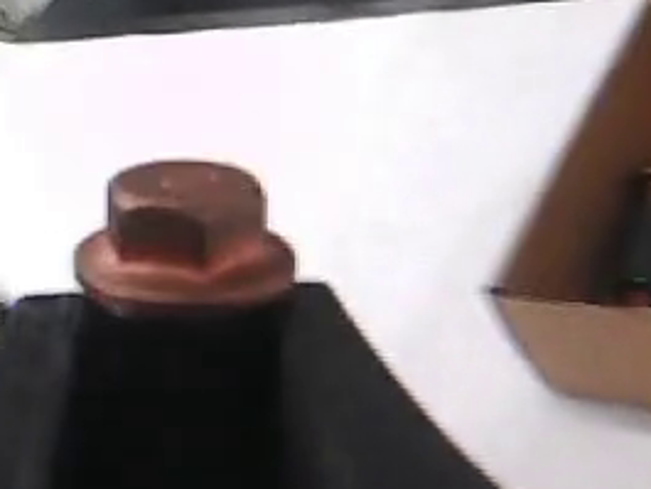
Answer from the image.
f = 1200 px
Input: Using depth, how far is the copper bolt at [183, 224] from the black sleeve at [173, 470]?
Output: ~0.8 inches
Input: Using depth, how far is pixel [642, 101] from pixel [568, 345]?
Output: ~4.4 inches
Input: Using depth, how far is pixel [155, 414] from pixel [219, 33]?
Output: ~24.7 inches
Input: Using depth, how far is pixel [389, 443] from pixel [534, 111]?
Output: ~17.8 inches
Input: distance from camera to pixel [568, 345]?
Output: ~15.0 inches
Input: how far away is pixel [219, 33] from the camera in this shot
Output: ~28.0 inches
